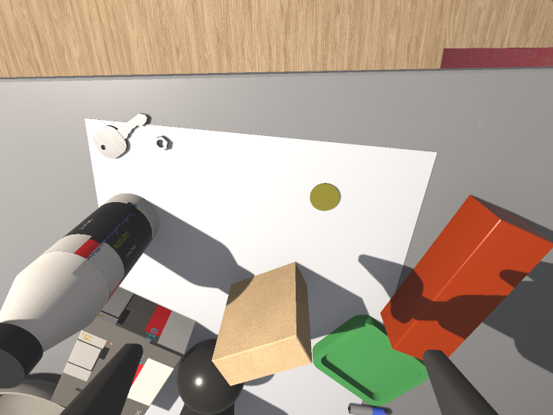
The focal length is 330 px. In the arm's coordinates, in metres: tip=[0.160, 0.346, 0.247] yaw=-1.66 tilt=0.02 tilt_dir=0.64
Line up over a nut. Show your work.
Nut: pixel (159, 145)
Spot straight below the gripper: (287, 186)
Error right in the picture ≈ -0.101 m
Error up in the picture ≈ 0.033 m
Picture right, in the arm's axes = (cos(yaw), sin(yaw)) = (cos(-1.66), sin(-1.66)) = (-0.089, -0.996)
Picture up, in the arm's axes = (-sin(yaw), cos(yaw)) = (0.996, -0.089)
Move = error right * picture right + error up * picture up = -0.101 * (-0.089, -0.996) + 0.033 * (0.996, -0.089) = (0.042, 0.098) m
Goal = tip + move = (0.160, 0.346) + (0.042, 0.098) = (0.202, 0.444) m
Length of the move = sqrt(0.042^2 + 0.098^2) = 0.107 m
Lined up before moving (within 0.02 m)? 0.107 >= 0.02, so no
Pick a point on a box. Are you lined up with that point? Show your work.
Box: pixel (264, 327)
Spot straight below the gripper: (287, 186)
Error right in the picture ≈ -0.015 m
Error up in the picture ≈ -0.085 m
Picture right, in the arm's axes = (cos(yaw), sin(yaw)) = (cos(-1.66), sin(-1.66)) = (-0.089, -0.996)
Picture up, in the arm's axes = (-sin(yaw), cos(yaw)) = (0.996, -0.089)
Move = error right * picture right + error up * picture up = -0.015 * (-0.089, -0.996) + (-0.085) * (0.996, -0.089) = (-0.083, 0.023) m
Goal = tip + move = (0.160, 0.346) + (-0.083, 0.023) = (0.077, 0.369) m
Length of the move = sqrt((-0.083)^2 + 0.023^2) = 0.086 m
Lined up (within 0.02 m)? 0.086 >= 0.02, so no
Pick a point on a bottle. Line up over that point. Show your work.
Bottle: pixel (71, 283)
Spot straight below the gripper: (287, 186)
Error right in the picture ≈ -0.120 m
Error up in the picture ≈ -0.018 m
Picture right, in the arm's axes = (cos(yaw), sin(yaw)) = (cos(-1.66), sin(-1.66)) = (-0.089, -0.996)
Picture up, in the arm's axes = (-sin(yaw), cos(yaw)) = (0.996, -0.089)
Move = error right * picture right + error up * picture up = -0.120 * (-0.089, -0.996) + (-0.018) * (0.996, -0.089) = (-0.007, 0.121) m
Goal = tip + move = (0.160, 0.346) + (-0.007, 0.121) = (0.153, 0.467) m
Length of the move = sqrt((-0.007)^2 + 0.121^2) = 0.121 m
Lined up before moving (within 0.02 m)? 0.121 >= 0.02, so no
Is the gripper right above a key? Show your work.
Key: pixel (117, 137)
Spot straight below the gripper: (287, 186)
Error right in the picture ≈ -0.134 m
Error up in the picture ≈ 0.039 m
Picture right, in the arm's axes = (cos(yaw), sin(yaw)) = (cos(-1.66), sin(-1.66)) = (-0.089, -0.996)
Picture up, in the arm's axes = (-sin(yaw), cos(yaw)) = (0.996, -0.089)
Move = error right * picture right + error up * picture up = -0.134 * (-0.089, -0.996) + 0.039 * (0.996, -0.089) = (0.051, 0.130) m
Goal = tip + move = (0.160, 0.346) + (0.051, 0.130) = (0.211, 0.476) m
Length of the move = sqrt(0.051^2 + 0.130^2) = 0.140 m
Lined up (within 0.02 m)? 0.140 >= 0.02, so no
